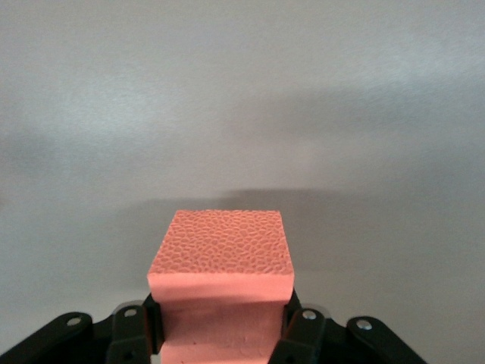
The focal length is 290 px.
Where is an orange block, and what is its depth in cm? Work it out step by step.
Location: (221, 274)
Endpoints: (150, 287), (292, 287)
Size in pixels = 292 − 150 = 142 px
Physical size ≈ 5.8 cm
Distance from the camera = focal length × physical size ÷ size in pixels = 290 × 5.8 ÷ 142 = 11.8 cm
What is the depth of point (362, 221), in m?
0.23
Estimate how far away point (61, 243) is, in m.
0.24
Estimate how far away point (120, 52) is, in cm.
20.3
